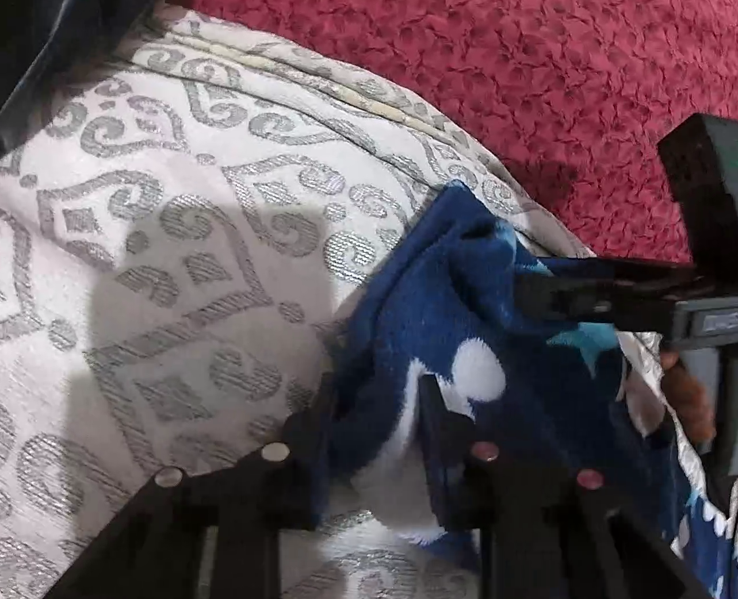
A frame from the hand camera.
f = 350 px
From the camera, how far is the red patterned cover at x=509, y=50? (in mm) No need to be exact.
196 mm.
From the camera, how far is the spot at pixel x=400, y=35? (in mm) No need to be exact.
203 mm.
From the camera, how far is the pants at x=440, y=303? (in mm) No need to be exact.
155 mm.
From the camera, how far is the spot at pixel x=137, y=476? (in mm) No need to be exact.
80 mm.
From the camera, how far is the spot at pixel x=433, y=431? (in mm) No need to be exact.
87 mm.
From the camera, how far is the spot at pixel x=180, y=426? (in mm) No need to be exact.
96 mm.
